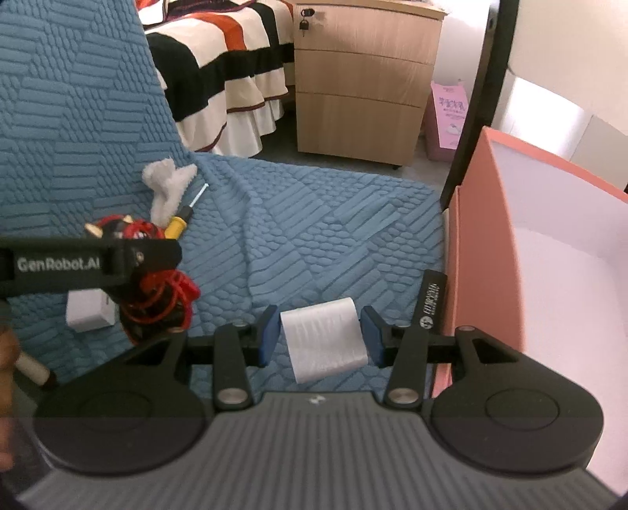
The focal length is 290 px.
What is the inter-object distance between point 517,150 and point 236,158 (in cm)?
36.6

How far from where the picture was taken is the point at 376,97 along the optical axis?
31.25 inches

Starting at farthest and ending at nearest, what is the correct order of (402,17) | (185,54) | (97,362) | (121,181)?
(402,17) → (185,54) → (121,181) → (97,362)

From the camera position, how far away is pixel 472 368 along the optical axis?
0.205 ft

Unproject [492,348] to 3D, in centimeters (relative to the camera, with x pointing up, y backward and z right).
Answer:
(-3.2, -7.3, 5.3)

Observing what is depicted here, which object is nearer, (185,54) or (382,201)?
(382,201)

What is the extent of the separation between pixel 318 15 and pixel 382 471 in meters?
0.872

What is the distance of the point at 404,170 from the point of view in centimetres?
101.5

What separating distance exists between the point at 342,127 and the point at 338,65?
0.729ft

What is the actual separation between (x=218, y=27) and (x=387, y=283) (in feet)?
2.012

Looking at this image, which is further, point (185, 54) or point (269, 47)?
point (269, 47)

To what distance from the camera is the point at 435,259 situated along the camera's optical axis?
0.940ft

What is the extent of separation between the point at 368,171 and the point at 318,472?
3.369 ft

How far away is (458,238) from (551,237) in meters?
0.182

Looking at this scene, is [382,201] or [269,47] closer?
[382,201]

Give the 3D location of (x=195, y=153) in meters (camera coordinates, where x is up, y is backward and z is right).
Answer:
(0.139, -0.400, -0.189)

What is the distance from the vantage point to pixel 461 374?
67 mm

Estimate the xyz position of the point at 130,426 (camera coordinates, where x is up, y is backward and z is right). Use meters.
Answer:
(-0.036, -0.041, -0.038)

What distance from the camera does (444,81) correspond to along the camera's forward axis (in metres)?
1.036

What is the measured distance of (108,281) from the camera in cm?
9.3

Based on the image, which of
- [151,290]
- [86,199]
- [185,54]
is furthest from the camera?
[185,54]

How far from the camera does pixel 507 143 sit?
0.250 meters

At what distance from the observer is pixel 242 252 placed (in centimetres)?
29.8
